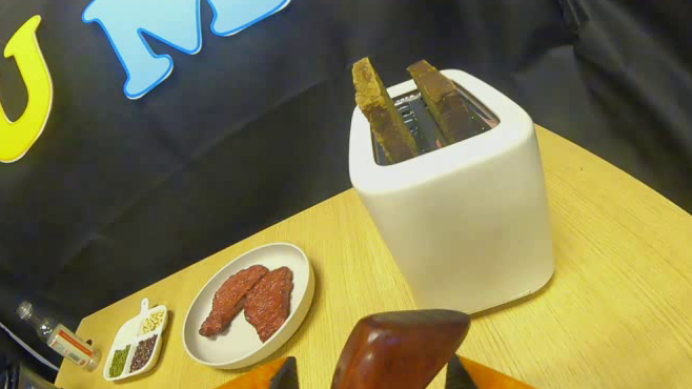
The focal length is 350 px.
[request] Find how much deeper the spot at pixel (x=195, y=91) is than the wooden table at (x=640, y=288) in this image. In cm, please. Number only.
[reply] 33.6
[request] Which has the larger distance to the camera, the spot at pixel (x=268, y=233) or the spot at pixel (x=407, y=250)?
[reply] spot at pixel (x=268, y=233)
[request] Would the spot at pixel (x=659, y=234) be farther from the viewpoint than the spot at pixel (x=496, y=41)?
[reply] No.
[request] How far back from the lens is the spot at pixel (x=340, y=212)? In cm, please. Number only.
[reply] 52.2
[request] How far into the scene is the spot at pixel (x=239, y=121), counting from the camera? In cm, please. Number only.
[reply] 56.8
